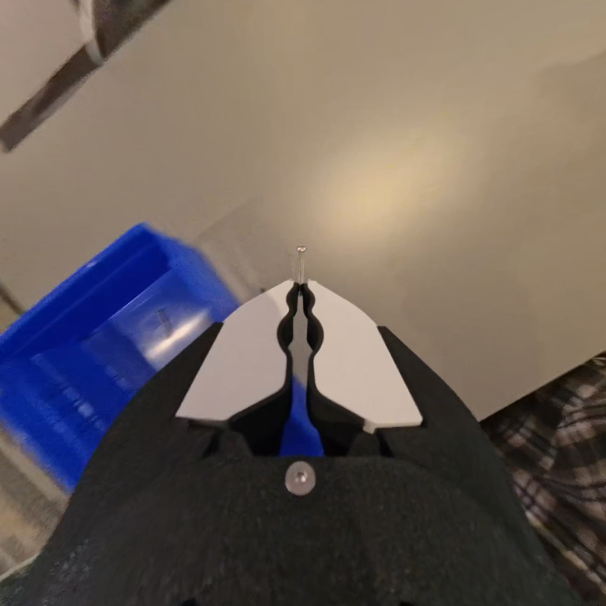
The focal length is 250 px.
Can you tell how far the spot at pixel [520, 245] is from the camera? 28.5cm
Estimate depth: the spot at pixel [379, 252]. 29.0cm
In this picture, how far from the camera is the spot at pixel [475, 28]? 24.9cm
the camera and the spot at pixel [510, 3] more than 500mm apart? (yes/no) no
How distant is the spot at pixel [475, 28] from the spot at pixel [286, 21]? 18.6cm
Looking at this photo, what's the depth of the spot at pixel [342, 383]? 7.3cm
